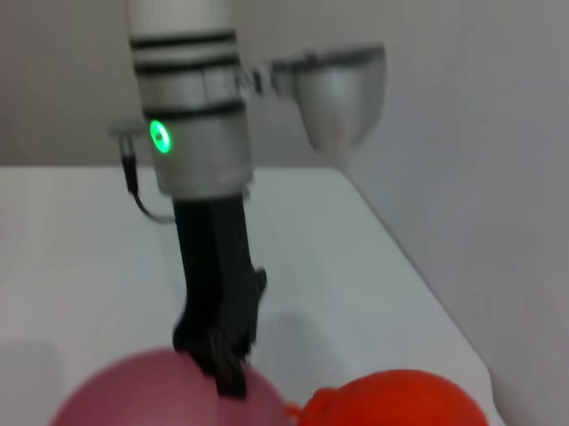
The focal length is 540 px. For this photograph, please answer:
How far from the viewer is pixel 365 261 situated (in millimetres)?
691

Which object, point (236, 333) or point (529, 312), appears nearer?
point (236, 333)

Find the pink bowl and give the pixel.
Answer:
(133,394)

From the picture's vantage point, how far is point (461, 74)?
590 millimetres

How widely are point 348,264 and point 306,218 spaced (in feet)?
0.33

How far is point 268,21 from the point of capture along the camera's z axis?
1027 mm

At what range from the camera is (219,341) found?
0.35m

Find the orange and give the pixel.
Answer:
(400, 403)

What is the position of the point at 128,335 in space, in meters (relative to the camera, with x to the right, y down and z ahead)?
(-0.160, 0.120, 0.535)

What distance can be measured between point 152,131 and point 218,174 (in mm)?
45

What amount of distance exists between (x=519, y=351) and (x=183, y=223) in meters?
0.38

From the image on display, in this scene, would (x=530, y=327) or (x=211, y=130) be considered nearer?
(x=211, y=130)

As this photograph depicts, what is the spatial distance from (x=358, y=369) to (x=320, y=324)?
0.217 ft

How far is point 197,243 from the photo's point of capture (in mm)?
337

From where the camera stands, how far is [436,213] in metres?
0.65

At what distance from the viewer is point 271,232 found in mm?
706

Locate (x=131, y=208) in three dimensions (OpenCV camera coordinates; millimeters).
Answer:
(-206, -8, 698)

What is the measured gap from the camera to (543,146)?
49.2 cm

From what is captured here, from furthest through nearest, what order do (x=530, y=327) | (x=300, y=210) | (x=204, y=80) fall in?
(x=300, y=210) > (x=530, y=327) > (x=204, y=80)
